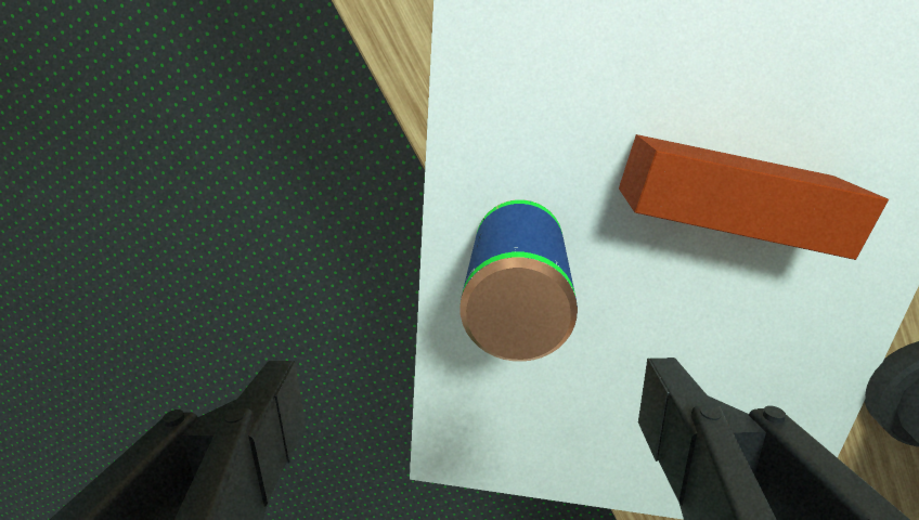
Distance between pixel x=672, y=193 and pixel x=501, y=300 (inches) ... 5 inches
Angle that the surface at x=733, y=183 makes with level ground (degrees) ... 0 deg
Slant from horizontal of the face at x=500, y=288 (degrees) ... 0 deg
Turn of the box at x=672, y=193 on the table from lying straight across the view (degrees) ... 11 deg
